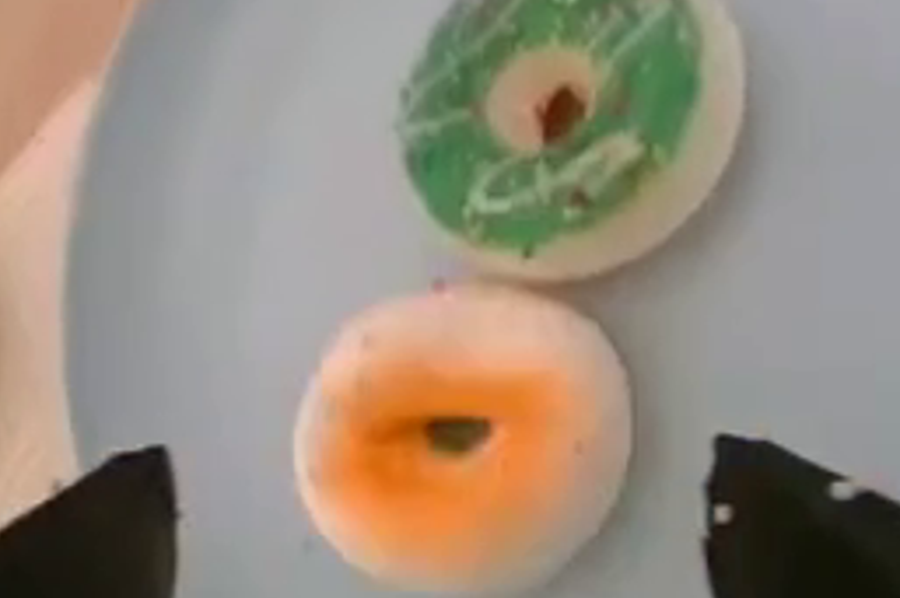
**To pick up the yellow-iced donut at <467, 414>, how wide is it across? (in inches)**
1.9

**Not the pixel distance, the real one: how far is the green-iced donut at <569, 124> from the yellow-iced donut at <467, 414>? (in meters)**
0.044

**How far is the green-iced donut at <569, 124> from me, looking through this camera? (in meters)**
0.163

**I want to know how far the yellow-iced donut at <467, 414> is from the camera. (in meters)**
0.159

